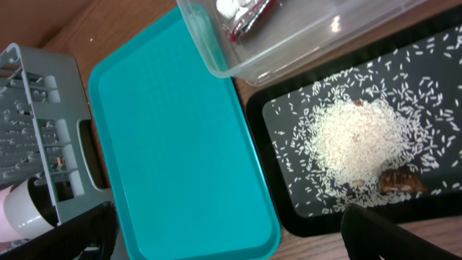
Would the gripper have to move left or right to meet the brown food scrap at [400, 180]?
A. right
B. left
A.

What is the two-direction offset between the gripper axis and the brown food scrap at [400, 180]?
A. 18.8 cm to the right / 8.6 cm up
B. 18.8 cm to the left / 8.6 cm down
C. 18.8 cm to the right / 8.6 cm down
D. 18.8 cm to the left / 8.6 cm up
C.

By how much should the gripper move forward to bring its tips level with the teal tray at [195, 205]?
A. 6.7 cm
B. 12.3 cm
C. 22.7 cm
C.

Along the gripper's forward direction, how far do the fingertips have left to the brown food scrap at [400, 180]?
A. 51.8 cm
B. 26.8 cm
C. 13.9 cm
C.

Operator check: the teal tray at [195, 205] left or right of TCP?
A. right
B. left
B.

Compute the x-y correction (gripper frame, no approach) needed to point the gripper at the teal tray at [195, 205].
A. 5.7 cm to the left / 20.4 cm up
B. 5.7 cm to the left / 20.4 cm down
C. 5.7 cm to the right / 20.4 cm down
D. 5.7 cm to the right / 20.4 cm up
B.

